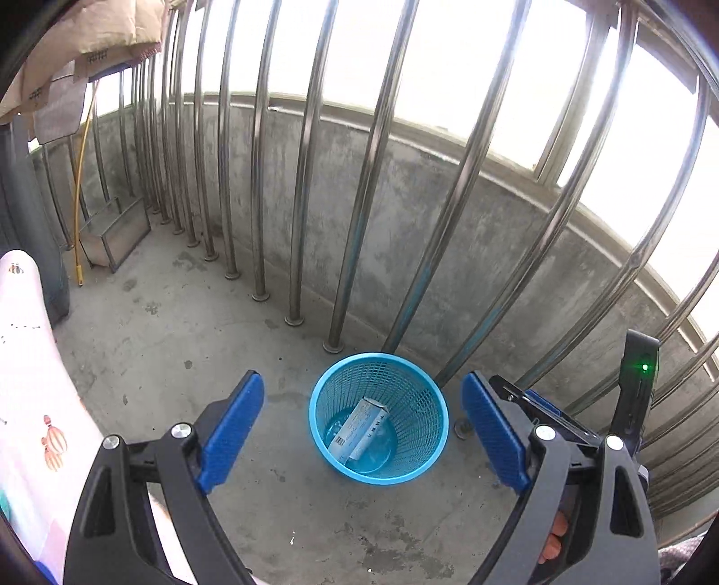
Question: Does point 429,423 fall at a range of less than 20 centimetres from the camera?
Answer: No

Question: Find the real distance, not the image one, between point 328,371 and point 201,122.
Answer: 76.3 centimetres

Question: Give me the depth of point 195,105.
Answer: 52.6 centimetres

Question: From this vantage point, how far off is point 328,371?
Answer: 49.4 centimetres

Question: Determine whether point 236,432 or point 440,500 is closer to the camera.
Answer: Point 236,432

